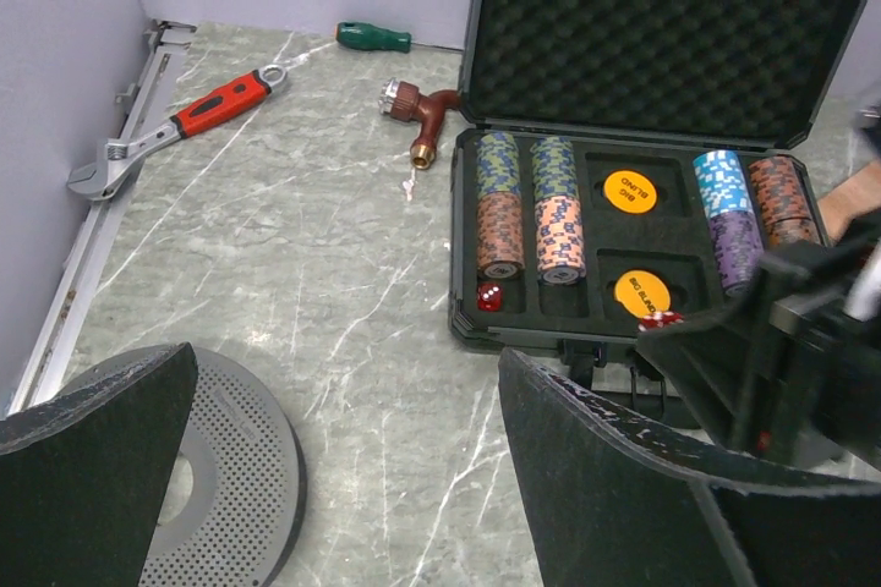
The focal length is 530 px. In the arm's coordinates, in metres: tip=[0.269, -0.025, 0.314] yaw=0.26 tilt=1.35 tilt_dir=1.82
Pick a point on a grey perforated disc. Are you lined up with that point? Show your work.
Grey perforated disc: at (230, 491)
Spot straight below the gripper: (339, 487)
Error right in the image ≈ -0.073 m
Error up in the image ≈ -0.012 m
Image right, in the arm's axes = (cos(yaw), sin(yaw)) = (cos(0.26), sin(0.26)) = (0.966, 0.257)
Image up, in the arm's axes = (-sin(yaw), cos(yaw)) = (-0.257, 0.966)
Move = error right × image right + error up × image up = -0.073 × (0.966, 0.257) + (-0.012) × (-0.257, 0.966) = (-0.067, -0.030) m
Goal = tip + move = (0.269, -0.025) + (-0.067, -0.030) = (0.202, -0.055) m
Length of the move = √((-0.067)² + (-0.030)²) = 0.073 m
Lined up (within 0.02 m)? 0.073 ≥ 0.02, so no
